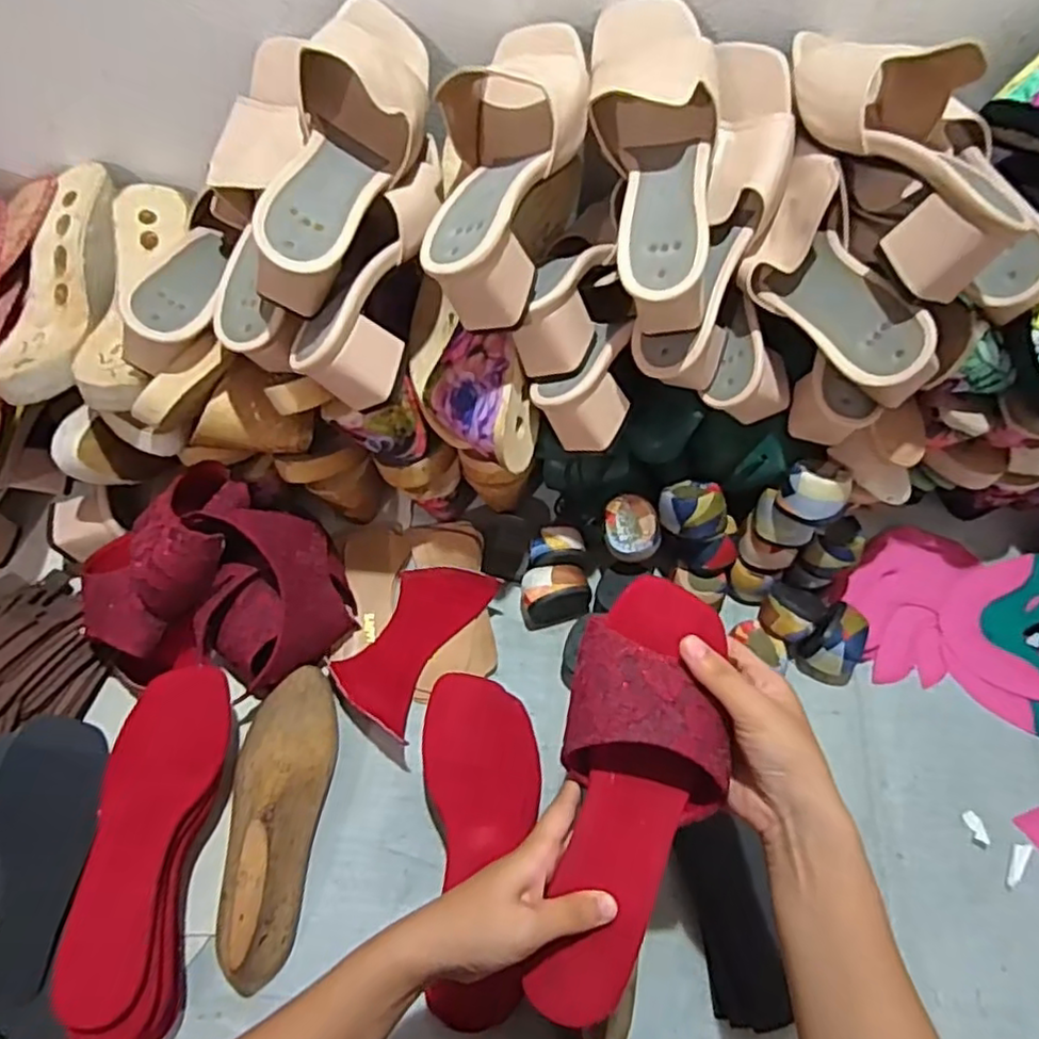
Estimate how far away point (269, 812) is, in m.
0.518
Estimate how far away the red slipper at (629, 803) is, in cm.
39.5
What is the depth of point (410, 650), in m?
0.622
